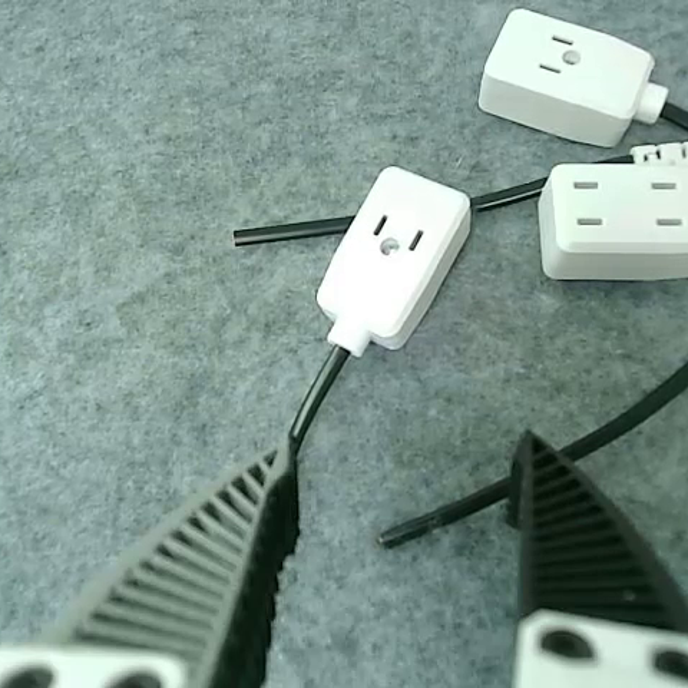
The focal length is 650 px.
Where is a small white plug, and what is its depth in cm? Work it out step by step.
Position in the image: (615, 221)
Opposite edges: (642, 166), (642, 280)
Apparent size = 280 - 166 = 114 px
True size ≈ 3.2 cm
Distance = focal length × true size / apparent size = 650 × 3.2 / 114 = 18.2 cm
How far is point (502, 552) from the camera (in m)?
0.18
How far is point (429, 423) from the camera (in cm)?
19.1
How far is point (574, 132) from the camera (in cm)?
21.3
